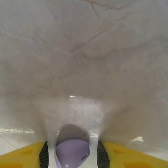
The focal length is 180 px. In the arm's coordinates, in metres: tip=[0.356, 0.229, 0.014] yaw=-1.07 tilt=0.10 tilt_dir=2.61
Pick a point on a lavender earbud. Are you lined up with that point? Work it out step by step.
Lavender earbud: pixel (72, 153)
Spot straight below the gripper: (72, 151)
Offset right in the picture ~ 0.001 m
Offset up in the picture ~ 0.004 m
Picture right, in the arm's axes = (cos(yaw), sin(yaw)) = (cos(-1.07), sin(-1.07)) = (0.480, -0.877)
Picture up, in the arm's axes = (-sin(yaw), cos(yaw)) = (0.877, 0.480)
Move = offset right * picture right + offset up * picture up = 0.001 * (0.480, -0.877) + 0.004 * (0.877, 0.480) = (0.004, 0.001) m
New position = tip + move = (0.356, 0.229) + (0.004, 0.001) = (0.360, 0.230) m
Length of the move = sqrt(0.004**2 + 0.001**2) = 0.004 m
Lined up (within 0.02 m)? 0.004 < 0.02, so yes
